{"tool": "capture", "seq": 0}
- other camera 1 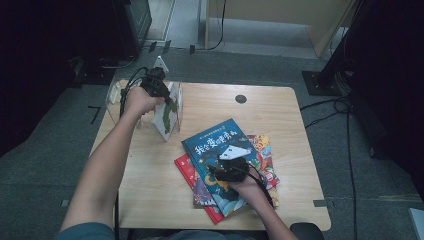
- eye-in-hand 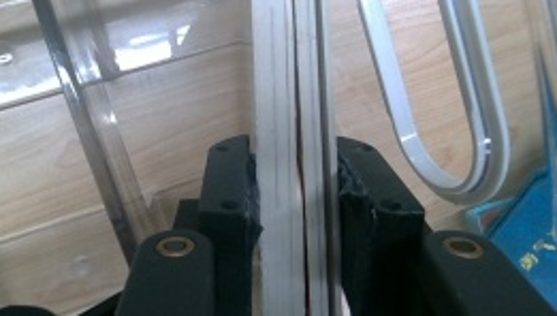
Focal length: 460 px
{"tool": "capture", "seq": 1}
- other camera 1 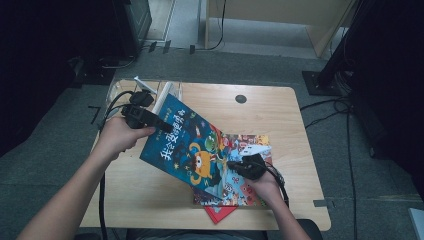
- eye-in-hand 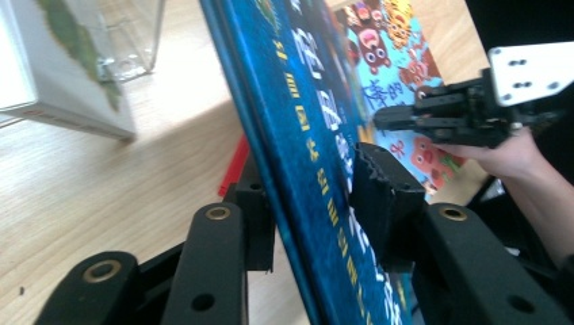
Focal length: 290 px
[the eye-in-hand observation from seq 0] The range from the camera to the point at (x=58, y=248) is 20.3 cm.
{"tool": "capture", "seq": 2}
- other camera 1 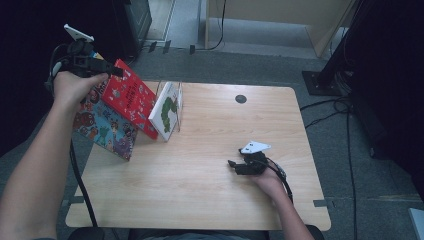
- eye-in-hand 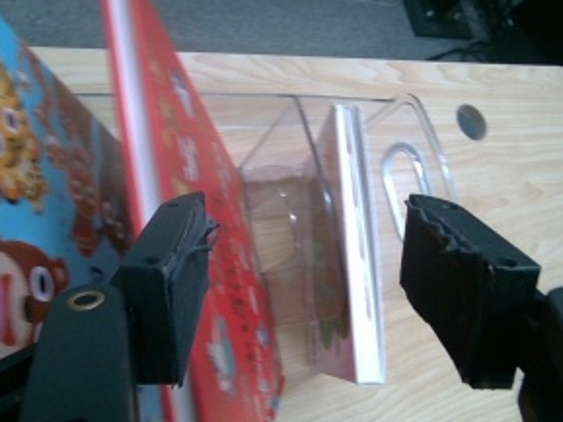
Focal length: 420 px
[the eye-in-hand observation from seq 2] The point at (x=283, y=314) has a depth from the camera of 36.3 cm.
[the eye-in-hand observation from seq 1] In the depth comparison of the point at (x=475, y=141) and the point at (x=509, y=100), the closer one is the point at (x=509, y=100).
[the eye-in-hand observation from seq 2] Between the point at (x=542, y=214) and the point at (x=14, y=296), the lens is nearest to the point at (x=14, y=296).
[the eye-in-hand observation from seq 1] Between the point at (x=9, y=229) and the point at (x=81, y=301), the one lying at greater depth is the point at (x=9, y=229).
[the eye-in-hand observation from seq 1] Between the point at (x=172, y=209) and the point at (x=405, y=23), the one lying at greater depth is the point at (x=405, y=23).
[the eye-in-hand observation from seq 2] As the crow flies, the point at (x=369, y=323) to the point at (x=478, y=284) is 17.7 cm.
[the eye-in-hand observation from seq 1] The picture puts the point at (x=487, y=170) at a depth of 32.7 cm.
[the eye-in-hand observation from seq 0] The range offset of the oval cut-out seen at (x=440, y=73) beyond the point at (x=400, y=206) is 16.1 cm.
